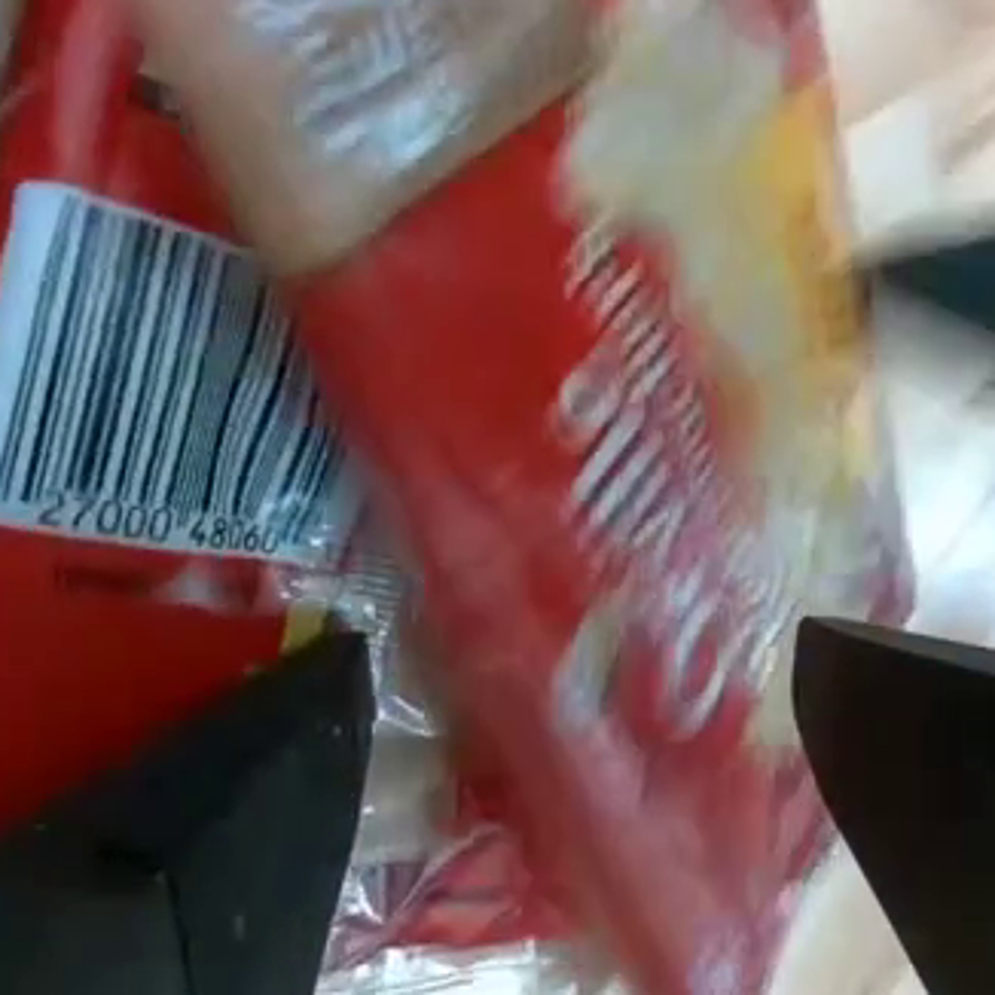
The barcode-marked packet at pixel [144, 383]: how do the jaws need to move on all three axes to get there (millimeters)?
42 mm to the left / 34 mm up / 6 mm back

